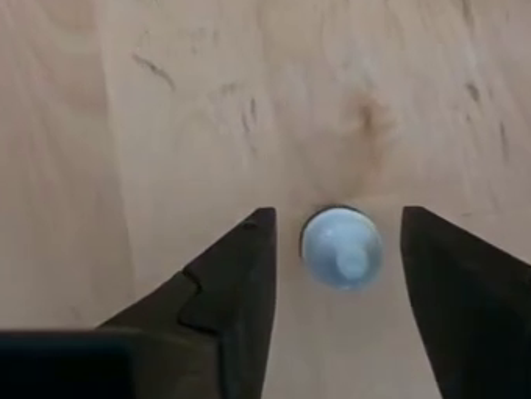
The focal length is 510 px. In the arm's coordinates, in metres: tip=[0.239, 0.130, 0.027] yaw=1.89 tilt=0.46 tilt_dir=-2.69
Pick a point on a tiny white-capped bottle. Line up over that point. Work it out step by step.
Tiny white-capped bottle: pixel (339, 248)
Going straight down, the gripper lands at: (338, 227)
Offset right in the picture ≈ 0.000 m
Offset up in the picture ≈ -0.003 m
Picture right, in the arm's axes = (cos(yaw), sin(yaw)) = (cos(1.89), sin(1.89)) = (-0.314, 0.949)
Picture up, in the arm's axes = (-sin(yaw), cos(yaw)) = (-0.949, -0.314)
Move = offset right × picture right + offset up × picture up = 0.000 × (-0.314, 0.949) + (-0.003) × (-0.949, -0.314) = (0.003, 0.001) m
Goal = tip + move = (0.239, 0.130) + (0.003, 0.001) = (0.242, 0.131) m
Length of the move = √(0.003² + 0.001²) = 0.003 m
Lined up before the move (within 0.02 m)? 0.003 < 0.02, so yes
